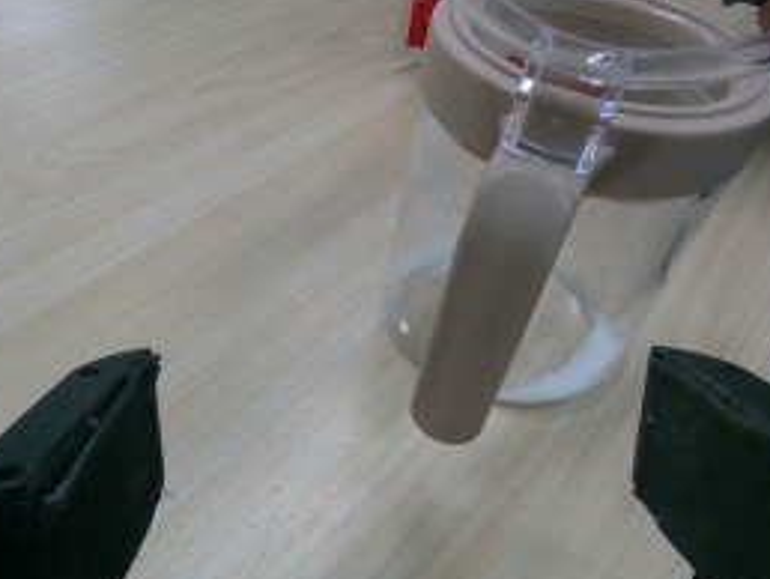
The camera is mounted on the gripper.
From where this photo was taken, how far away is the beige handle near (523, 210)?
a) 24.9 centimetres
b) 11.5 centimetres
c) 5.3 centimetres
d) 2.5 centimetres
b
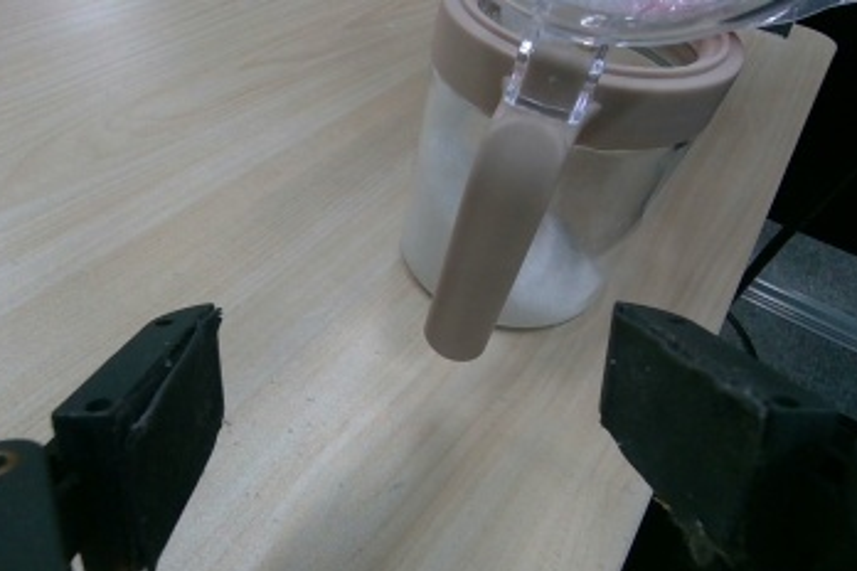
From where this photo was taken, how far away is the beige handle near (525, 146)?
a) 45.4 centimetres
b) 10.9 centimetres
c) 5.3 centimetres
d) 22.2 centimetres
b
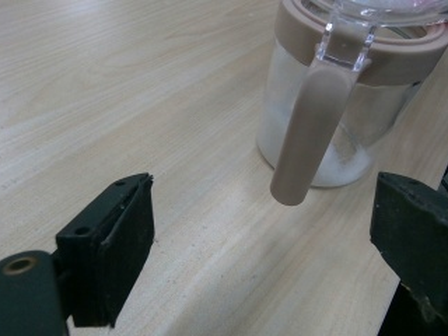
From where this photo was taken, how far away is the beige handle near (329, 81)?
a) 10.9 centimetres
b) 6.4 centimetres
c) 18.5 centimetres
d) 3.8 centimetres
a
